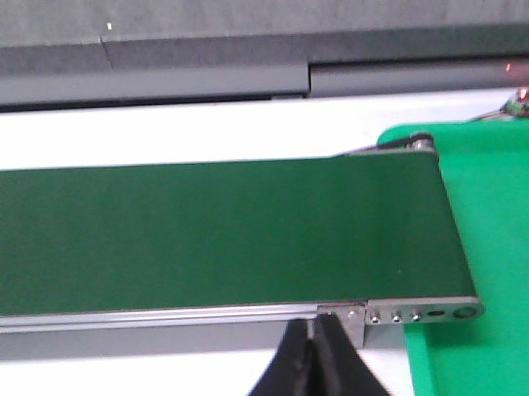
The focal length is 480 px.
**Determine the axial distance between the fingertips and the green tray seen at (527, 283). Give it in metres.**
0.27 metres

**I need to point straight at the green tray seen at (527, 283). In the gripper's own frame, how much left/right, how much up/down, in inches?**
right: 7 inches and down: 5 inches

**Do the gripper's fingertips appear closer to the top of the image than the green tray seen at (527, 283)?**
no

